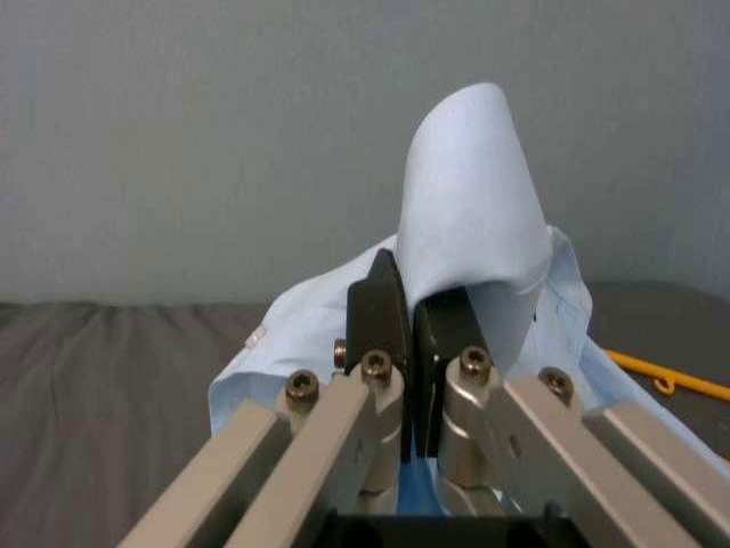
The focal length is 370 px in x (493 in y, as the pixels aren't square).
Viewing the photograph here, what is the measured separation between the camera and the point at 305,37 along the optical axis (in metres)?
0.424

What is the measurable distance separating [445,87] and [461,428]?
1.405ft

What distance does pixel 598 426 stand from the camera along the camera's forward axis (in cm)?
7.5

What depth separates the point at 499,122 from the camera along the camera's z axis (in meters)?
0.120

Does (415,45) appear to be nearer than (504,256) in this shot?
No

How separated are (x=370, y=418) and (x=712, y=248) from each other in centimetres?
76.9

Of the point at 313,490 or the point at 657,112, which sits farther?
the point at 657,112

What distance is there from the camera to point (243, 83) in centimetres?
44.2

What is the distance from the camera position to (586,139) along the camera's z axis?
1.664 feet

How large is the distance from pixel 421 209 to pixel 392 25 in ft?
1.193

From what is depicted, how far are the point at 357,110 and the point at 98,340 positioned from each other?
40.5 centimetres

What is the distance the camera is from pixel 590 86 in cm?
47.4

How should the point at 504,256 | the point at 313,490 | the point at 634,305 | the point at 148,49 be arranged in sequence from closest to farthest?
the point at 313,490 < the point at 504,256 < the point at 148,49 < the point at 634,305

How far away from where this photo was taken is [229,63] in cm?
43.1

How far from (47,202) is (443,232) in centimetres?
58.5

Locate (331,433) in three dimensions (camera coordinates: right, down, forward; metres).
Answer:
(-0.006, 0.023, 0.071)

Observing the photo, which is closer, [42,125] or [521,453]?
[521,453]

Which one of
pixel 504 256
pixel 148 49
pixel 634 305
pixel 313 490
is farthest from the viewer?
pixel 634 305

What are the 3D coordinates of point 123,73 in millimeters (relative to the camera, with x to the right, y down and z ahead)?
(-274, -175, 428)

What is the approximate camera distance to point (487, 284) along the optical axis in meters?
0.118

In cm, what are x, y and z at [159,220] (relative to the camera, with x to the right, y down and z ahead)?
(-28.0, -5.7, 51.5)

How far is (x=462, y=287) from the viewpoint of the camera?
11.8 cm

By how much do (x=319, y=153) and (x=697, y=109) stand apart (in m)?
0.507
